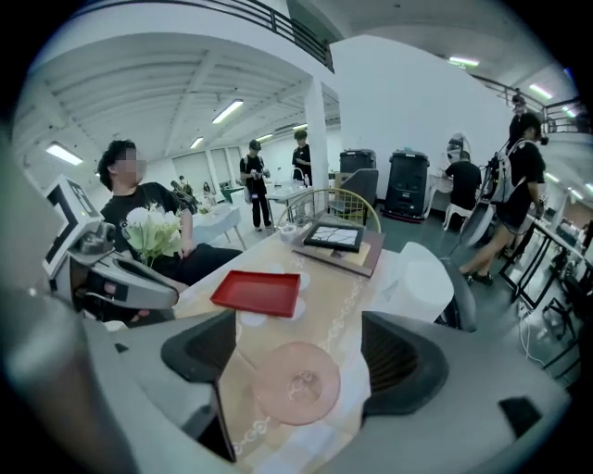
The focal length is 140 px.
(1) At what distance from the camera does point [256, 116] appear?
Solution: Approx. 2995mm
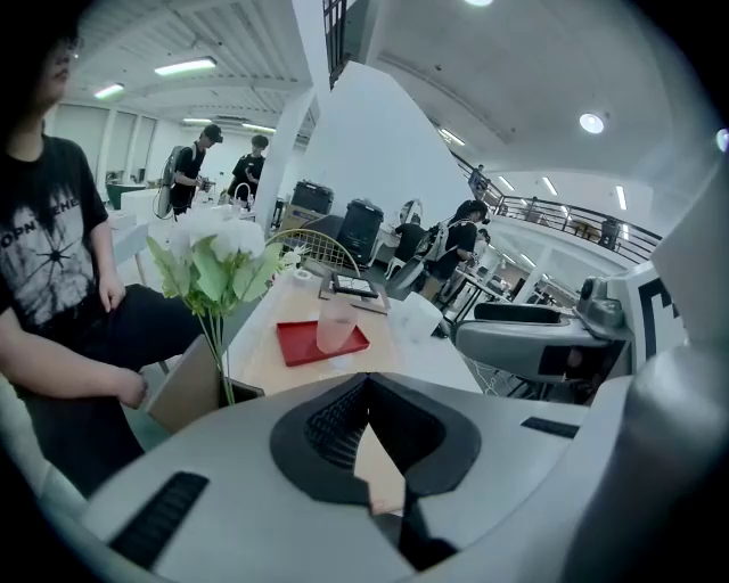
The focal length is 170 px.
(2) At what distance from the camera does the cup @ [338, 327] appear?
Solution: Approx. 310mm
